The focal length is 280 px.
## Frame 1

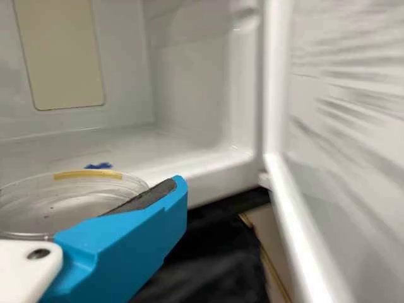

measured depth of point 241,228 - 0.307 m
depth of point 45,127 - 0.409 m
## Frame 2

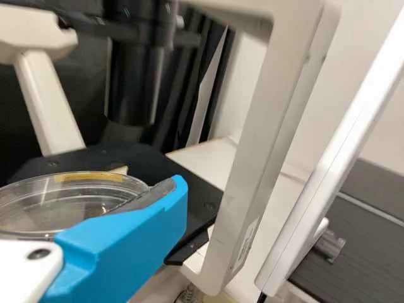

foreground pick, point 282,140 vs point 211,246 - point 282,140
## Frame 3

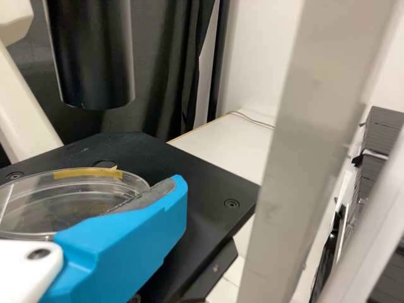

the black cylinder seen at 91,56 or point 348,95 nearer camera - point 348,95
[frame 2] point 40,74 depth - 0.359 m
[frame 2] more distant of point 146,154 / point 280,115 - point 146,154
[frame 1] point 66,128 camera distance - 0.420 m
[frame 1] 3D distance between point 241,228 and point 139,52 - 0.295 m
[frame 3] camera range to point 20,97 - 0.280 m
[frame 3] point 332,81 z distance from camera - 0.087 m
